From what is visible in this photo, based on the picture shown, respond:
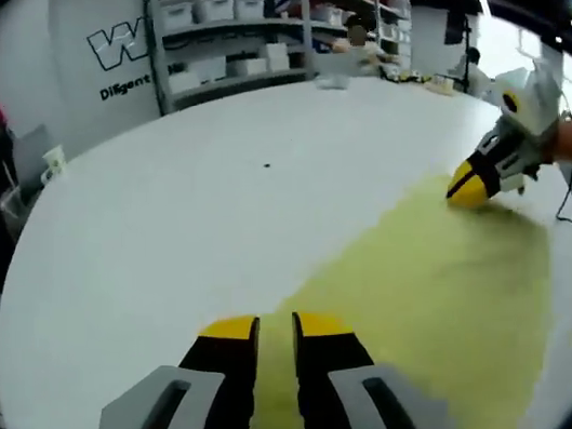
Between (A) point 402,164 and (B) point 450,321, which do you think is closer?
(B) point 450,321

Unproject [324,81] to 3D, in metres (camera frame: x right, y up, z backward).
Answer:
(0.163, 0.541, -0.817)

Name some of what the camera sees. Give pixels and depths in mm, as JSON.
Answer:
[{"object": "pale yellow garment", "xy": [437, 296], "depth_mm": 144}, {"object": "round white table", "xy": [167, 231], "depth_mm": 225}]

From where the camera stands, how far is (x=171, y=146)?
16.60 inches

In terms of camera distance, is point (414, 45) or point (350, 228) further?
point (414, 45)

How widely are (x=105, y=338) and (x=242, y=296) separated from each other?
12.9 cm

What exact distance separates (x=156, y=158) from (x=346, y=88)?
0.757 meters

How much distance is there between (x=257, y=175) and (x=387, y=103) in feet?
1.898

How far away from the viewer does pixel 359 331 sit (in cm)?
13.4

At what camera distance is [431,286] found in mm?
151

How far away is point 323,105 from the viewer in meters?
0.589

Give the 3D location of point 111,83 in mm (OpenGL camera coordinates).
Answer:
(-1636, 1230, -1432)

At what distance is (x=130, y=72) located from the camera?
1.503 metres

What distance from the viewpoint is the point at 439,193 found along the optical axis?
0.245 metres

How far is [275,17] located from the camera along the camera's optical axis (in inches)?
81.01

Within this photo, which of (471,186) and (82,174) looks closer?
(471,186)

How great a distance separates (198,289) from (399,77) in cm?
139.6

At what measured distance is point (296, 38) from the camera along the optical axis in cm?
241.6
